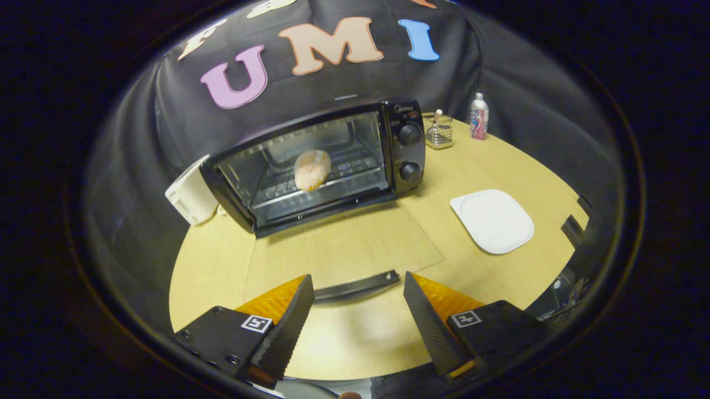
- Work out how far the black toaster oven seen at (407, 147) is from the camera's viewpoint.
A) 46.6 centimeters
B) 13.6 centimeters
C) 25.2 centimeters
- C)
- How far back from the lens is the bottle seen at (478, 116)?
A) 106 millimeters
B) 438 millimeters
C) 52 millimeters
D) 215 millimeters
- B)
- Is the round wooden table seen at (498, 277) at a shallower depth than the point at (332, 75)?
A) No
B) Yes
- B)
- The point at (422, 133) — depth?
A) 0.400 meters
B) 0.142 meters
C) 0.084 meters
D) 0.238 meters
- D)
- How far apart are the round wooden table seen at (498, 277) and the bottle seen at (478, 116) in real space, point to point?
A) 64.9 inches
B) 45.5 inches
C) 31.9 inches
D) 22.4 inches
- D)
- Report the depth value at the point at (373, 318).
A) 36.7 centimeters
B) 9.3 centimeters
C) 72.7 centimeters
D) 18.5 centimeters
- D)
